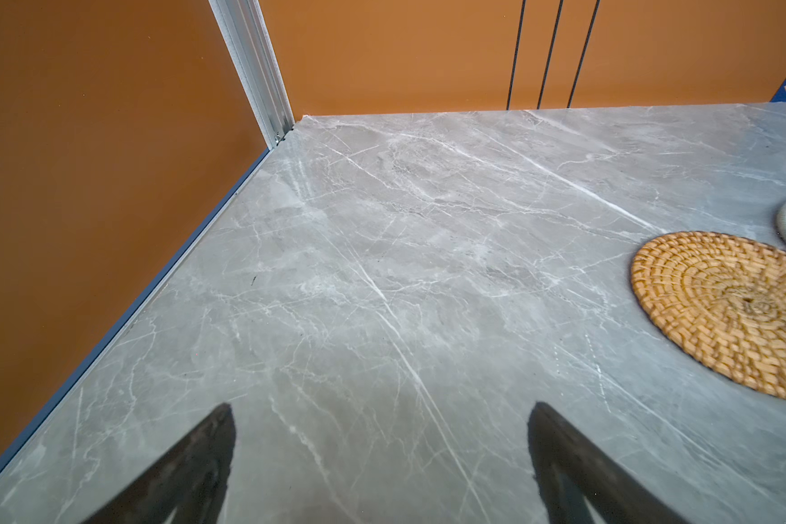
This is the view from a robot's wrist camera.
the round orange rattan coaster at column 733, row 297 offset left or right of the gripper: right: 208 mm
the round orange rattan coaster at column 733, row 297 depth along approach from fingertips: 83 mm
